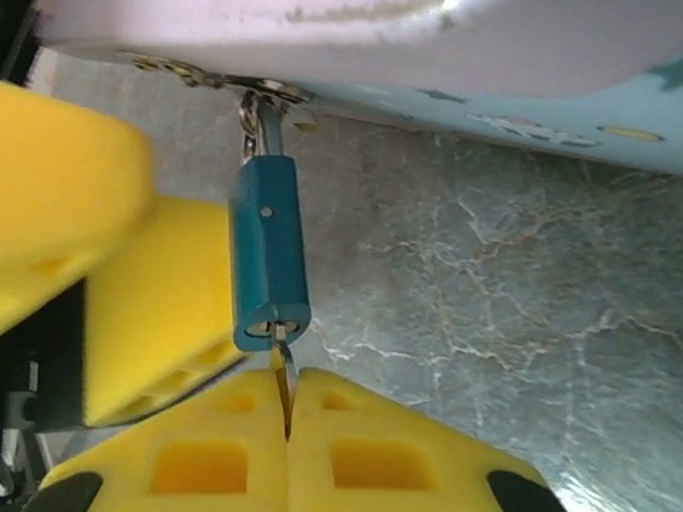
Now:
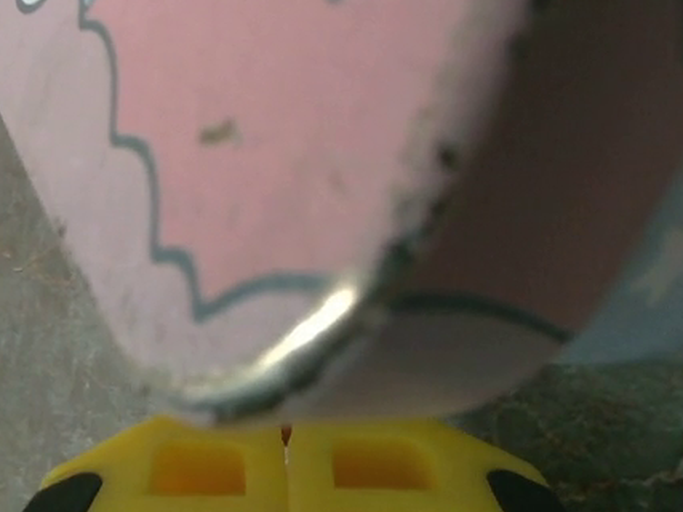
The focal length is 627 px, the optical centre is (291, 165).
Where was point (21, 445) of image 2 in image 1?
hidden
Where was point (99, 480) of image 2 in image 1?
on the gripper
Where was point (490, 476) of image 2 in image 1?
on the gripper
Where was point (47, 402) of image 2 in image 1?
hidden
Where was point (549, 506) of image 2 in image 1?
on the gripper
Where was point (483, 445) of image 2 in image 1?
on the gripper
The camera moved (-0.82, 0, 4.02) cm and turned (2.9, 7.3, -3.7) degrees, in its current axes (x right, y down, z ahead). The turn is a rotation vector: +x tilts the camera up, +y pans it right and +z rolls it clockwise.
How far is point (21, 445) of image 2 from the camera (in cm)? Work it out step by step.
Same point in image 1: hidden, so can't triangulate
Depth ≈ 23.8 cm
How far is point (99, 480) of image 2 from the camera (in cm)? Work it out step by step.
Same point in image 1: it moves with the camera, so can't triangulate
Depth ≈ 6.3 cm
